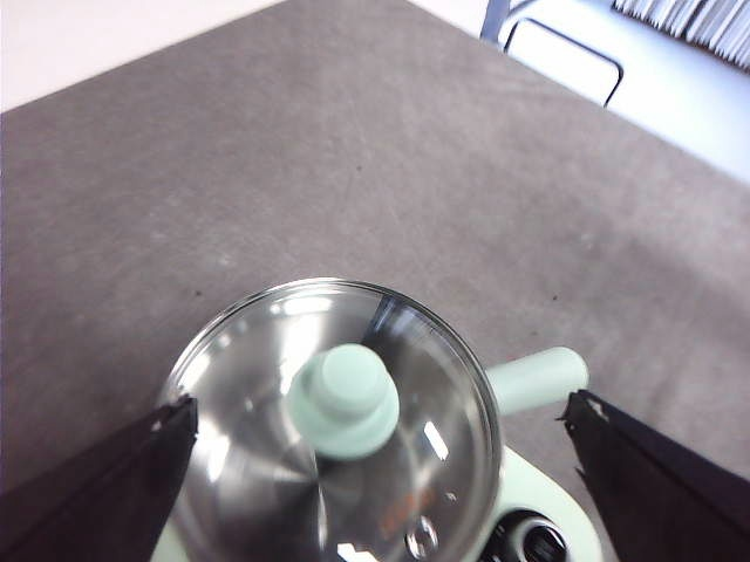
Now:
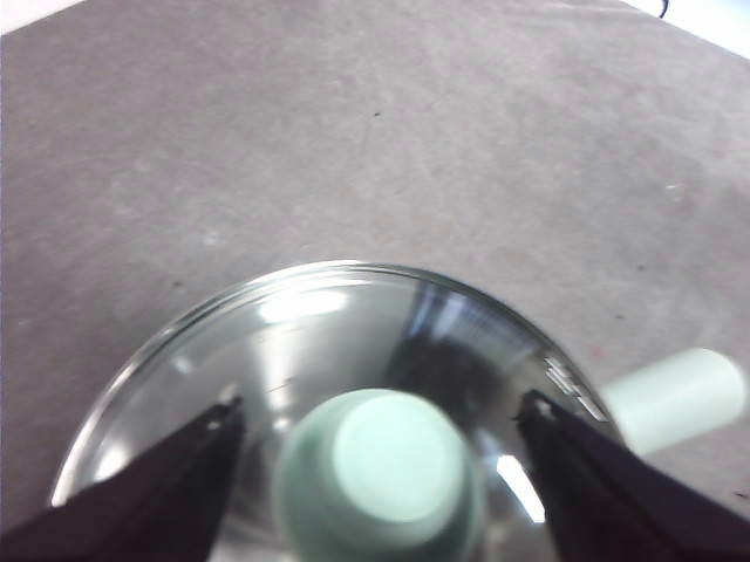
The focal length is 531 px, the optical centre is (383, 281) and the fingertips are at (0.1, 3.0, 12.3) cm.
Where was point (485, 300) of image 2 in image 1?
[422, 309]
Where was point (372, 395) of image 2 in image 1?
[343, 345]
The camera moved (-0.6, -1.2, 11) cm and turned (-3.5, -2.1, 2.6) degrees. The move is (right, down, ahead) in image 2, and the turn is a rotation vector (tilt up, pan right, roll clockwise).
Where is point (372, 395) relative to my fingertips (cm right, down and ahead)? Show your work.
In image 1: (343, 345)
Lens distortion: small
Without the rotation = (343, 345) rotated by (3.5, 2.1, -2.6) degrees = (365, 313)
Disparity in y = 313 − 395 = -82 px
Pixels from centre = 313 − 281 = 32 px
Depth = (focal length × move down − pixels from centre × move ahead) / disparity = (531 × (-1.2) − 32 × 11) / (-82) = (-637.2 − 352) / (-82) = -989.2 / (-82) = 12.1 cm
Right of the camera = (x − centre x) × depth / focal length = (372 − 383) × 12.1 / 531 = -0.3 cm
Down from the camera = (y − centre y) × depth / focal length = (395 − 281) × 12.1 / 531 = 2.6 cm
From the fingertips = (right, down, depth) − fingertips = (-0.3, 2.6, 12.1) − (0.1, 3.0, 12.3) = (-0.4, -0.4, -0.2) cm
Between the fingers? yes
